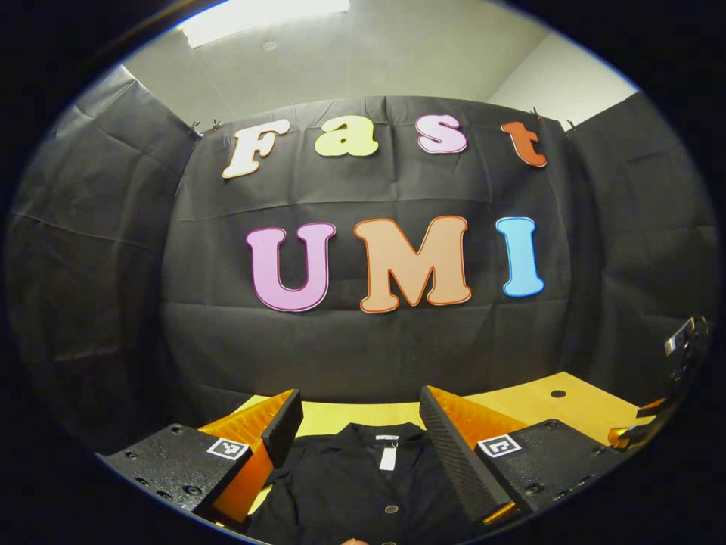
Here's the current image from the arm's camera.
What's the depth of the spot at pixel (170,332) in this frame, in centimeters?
66.6 cm.
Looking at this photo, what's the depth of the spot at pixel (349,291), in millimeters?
671 mm.
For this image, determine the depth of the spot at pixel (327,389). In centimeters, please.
64.2 cm.
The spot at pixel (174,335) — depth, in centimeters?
66.5 cm.
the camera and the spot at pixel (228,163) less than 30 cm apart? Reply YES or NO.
NO.
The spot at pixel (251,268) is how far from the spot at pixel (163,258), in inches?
17.3 in.
